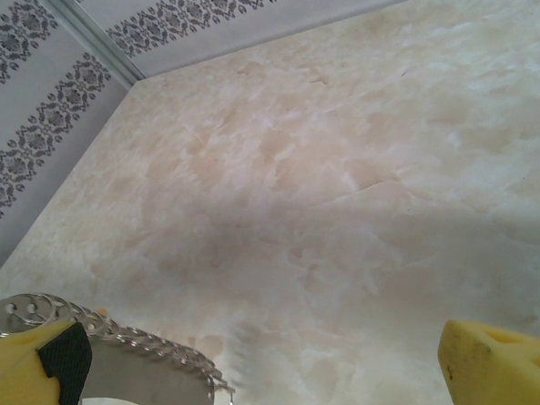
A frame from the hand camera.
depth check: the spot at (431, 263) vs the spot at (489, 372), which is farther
The spot at (431, 263)
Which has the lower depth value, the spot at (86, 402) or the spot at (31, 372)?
The spot at (31, 372)
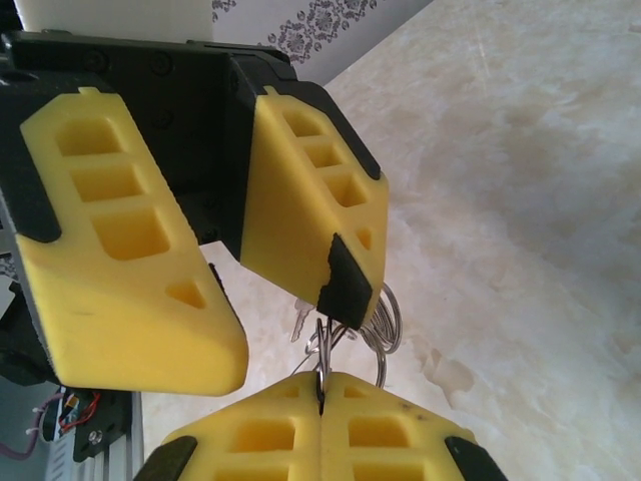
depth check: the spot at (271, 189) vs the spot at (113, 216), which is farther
The spot at (271, 189)
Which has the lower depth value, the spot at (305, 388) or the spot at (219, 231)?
The spot at (305, 388)
